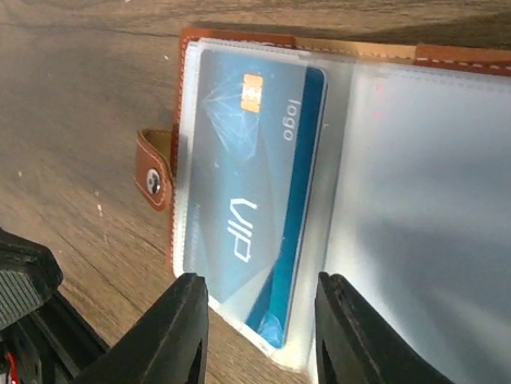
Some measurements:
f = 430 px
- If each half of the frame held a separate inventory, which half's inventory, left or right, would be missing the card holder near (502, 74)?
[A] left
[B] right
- [A]
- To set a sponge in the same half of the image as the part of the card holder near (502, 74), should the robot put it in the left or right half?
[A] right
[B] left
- [A]
